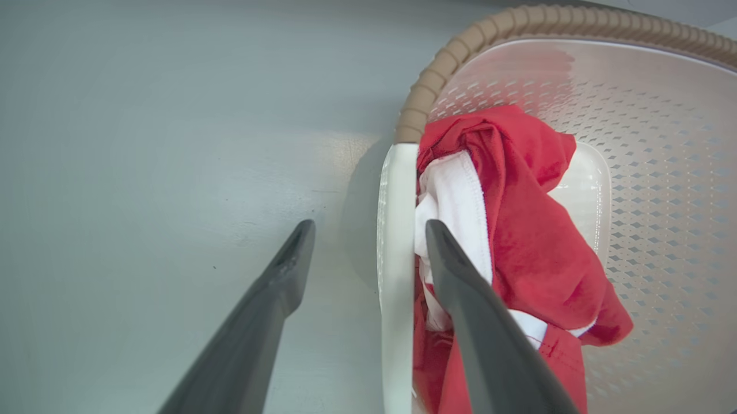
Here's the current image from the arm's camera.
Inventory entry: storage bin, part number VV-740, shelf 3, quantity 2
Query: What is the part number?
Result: VV-740
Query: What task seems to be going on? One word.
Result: Grasping
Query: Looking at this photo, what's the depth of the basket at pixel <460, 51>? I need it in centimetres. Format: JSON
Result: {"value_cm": 9.7}
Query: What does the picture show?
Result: A gripper's two dark fingers straddle the rim of a light plastic basket holding red and white fabric, on a plain grey surface.
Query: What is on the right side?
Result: It is a light-coloured plastic laundry-style basket with a brown rim.
